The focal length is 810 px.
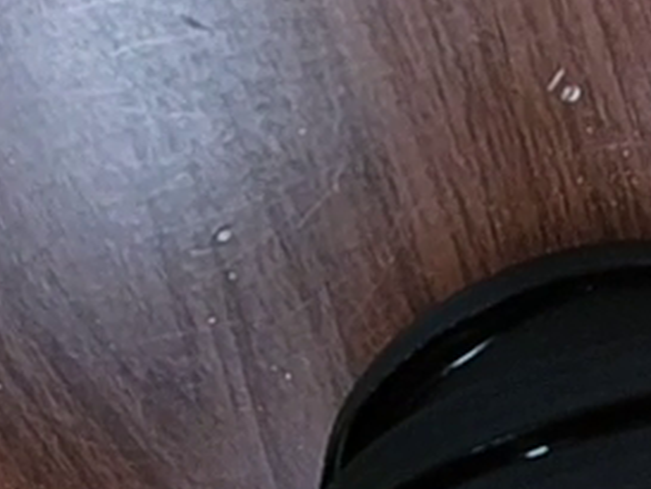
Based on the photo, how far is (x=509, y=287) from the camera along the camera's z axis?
0.12 metres

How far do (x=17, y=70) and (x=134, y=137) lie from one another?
23 millimetres

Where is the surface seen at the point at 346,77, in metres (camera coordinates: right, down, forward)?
(0.003, -0.025, 0.118)

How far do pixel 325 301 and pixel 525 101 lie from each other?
0.04 m

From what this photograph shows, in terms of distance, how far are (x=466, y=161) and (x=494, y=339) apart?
2.7 centimetres

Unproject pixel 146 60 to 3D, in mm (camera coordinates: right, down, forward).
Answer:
(-28, -28, 120)

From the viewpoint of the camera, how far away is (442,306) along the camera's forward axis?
125 millimetres

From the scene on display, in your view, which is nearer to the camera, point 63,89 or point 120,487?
point 63,89

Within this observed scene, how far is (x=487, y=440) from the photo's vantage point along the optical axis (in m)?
0.09

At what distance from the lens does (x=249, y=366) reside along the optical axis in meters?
0.14

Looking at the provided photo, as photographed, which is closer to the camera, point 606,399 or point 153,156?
point 606,399

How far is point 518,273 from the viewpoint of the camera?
0.12m

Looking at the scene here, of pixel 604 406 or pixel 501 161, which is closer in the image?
pixel 604 406

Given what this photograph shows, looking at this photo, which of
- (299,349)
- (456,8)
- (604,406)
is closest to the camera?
(604,406)

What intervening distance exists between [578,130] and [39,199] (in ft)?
0.29

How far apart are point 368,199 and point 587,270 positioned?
35 mm

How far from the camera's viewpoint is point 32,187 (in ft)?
0.43

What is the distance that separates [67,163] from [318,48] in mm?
45

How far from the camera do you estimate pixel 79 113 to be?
4.90 inches

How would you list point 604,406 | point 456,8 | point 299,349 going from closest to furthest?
point 604,406 < point 456,8 < point 299,349

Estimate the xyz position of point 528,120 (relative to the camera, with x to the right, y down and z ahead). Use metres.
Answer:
(0.030, -0.018, 0.117)

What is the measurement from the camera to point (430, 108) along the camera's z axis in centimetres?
11.8

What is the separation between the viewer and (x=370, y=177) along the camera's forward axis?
12.3cm
